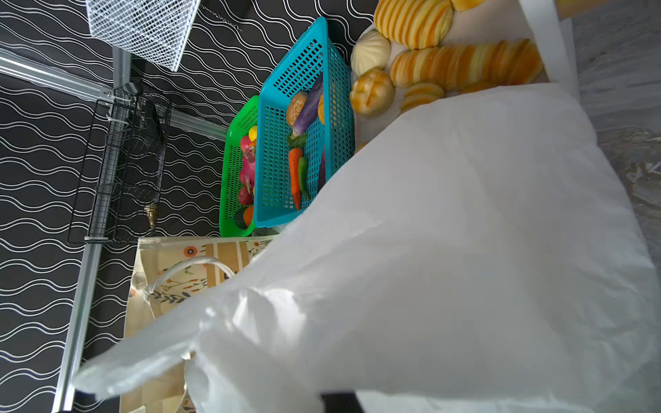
- Check the photo: how much farther is point x=64, y=225 than point x=355, y=62, in cm? Digits only.
= 11.4
- What depth does the camera see point x=258, y=81 at, in cm? Digits only.
= 61.4
- Now find how far point x=239, y=78 is from point x=64, y=225. Give it in cm. Digits only.
= 53.4
- Please report the distance between the lens and point x=239, y=78. Give it in cm. Digits only.
= 60.8
- Find out if point x=142, y=317 is farther than 30 cm from the camera
= Yes.
